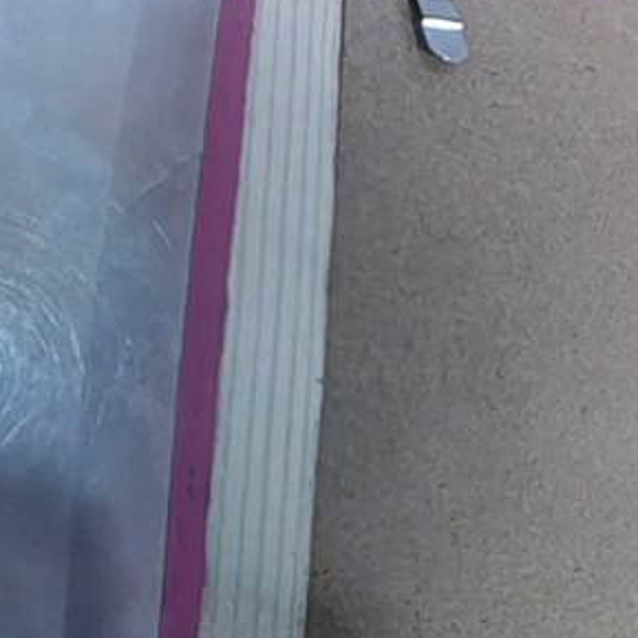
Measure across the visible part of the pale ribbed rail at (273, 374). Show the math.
Physical size ≈ 1.3 cm
Opposite edges: (221, 371), (320, 378)
Size in the image = sqrt((320 - 221)^2 + (378 - 371)^2) = 99 px
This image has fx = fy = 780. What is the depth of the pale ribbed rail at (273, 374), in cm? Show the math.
Distance = focal length * physical size / size in the image = 780 * 1.3 / 99 = 10.2 cm
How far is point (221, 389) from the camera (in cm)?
9.7
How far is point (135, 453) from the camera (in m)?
0.110
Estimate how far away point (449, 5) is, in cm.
14.3
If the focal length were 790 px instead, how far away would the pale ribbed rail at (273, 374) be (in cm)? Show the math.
Distance = focal length * physical size / size in the image = 790 * 1.3 / 99 = 10.4 cm
